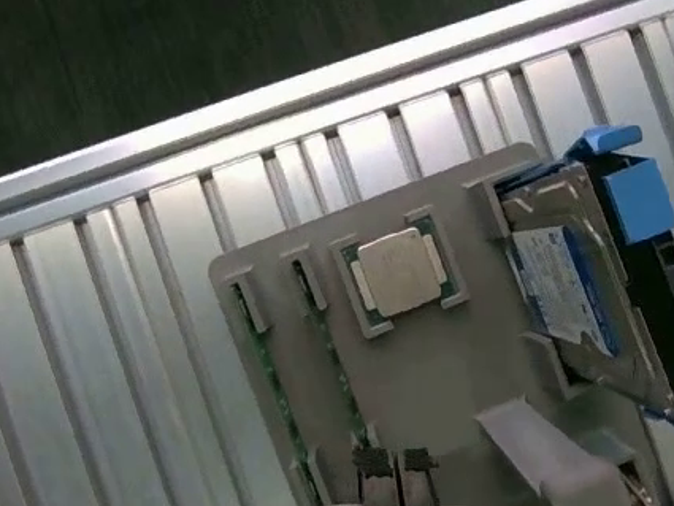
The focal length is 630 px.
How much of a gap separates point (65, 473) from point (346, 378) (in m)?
0.177

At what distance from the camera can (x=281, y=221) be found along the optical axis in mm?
377

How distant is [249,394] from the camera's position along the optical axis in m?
0.374

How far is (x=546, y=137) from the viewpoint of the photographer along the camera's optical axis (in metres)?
0.377

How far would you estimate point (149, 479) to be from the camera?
37.7 cm

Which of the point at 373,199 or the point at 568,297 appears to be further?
the point at 373,199

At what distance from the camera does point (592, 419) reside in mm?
368

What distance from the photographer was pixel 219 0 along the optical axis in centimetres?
123.5

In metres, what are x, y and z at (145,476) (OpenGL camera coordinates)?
(-0.114, -0.132, -0.378)

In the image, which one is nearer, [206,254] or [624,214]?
[624,214]

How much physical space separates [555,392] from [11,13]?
4.281 feet

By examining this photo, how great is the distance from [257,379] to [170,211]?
11.3 centimetres

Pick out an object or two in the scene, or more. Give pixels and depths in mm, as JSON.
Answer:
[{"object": "hard drive", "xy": [579, 281], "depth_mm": 264}, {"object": "grey holder tray", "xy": [405, 378], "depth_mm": 368}, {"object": "silver processor chip", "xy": [398, 272], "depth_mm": 355}]

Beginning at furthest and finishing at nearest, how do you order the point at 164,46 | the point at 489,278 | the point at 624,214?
the point at 164,46 → the point at 489,278 → the point at 624,214

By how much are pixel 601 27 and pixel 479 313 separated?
0.635ft

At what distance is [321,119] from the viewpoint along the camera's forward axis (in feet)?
1.241

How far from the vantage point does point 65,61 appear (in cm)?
123.8

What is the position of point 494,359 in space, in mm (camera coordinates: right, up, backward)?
(93, -63, -368)
